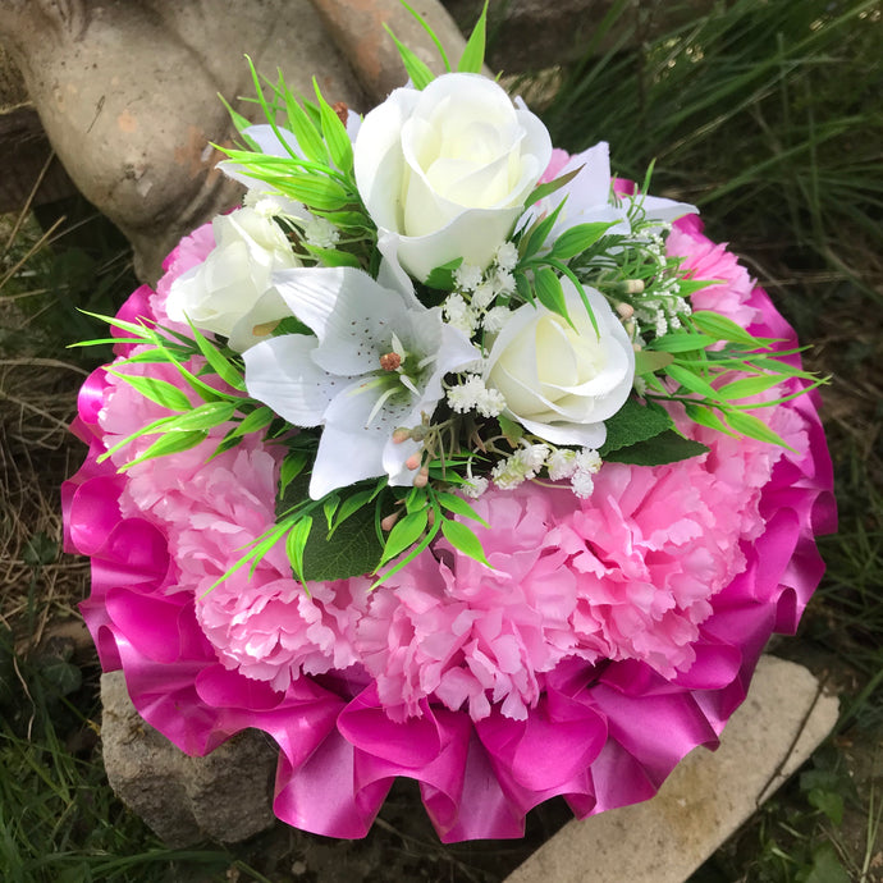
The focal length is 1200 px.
The distance of the white lily flower at (x=353, y=370) from the artificial flower arrangement at (x=448, y=470) is about 2 inches.
The camera's distance to the artificial flower arrangement at (x=448, y=470) comes out to 19 inches.
Relative to the camera, the white lily flower at (x=353, y=370) sits at a depth of 18 inches.
The camera is separated from point (x=634, y=603) by 19 inches.
The white gypsophila sprig at (x=475, y=397) and the white rose at (x=448, y=170) are 3 inches apart.
